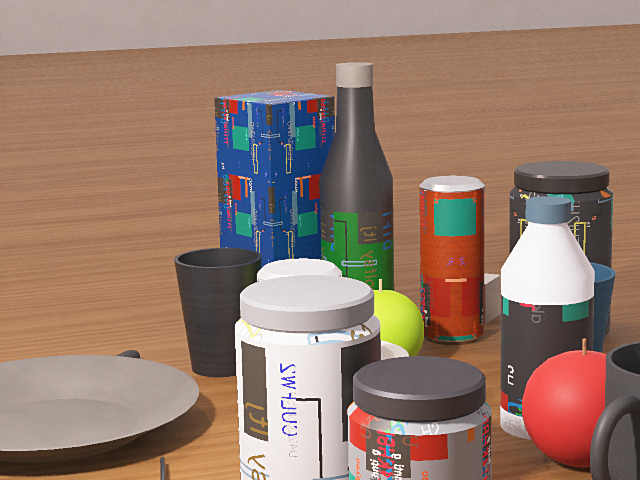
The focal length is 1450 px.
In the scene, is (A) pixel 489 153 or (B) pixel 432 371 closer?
(B) pixel 432 371

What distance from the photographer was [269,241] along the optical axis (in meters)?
1.190

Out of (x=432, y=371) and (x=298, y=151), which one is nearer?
(x=432, y=371)

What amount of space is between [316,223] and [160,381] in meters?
0.224

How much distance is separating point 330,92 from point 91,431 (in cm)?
199.0

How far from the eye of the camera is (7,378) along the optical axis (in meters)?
1.081

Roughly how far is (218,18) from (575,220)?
304.6 centimetres

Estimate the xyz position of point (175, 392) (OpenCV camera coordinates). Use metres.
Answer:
(-0.103, 0.109, 1.037)

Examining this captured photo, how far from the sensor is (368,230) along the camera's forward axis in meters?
1.168

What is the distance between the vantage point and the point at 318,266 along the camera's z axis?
90.7cm

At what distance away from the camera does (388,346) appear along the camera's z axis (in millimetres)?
1031

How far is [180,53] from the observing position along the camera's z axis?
387.1 cm

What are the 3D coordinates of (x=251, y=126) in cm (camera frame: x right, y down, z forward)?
(-5.6, -9.3, 118.4)

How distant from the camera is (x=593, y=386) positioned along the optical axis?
0.895 m

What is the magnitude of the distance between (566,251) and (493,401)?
15.2 cm

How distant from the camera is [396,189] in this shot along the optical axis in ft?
6.172

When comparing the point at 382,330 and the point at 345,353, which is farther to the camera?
the point at 382,330
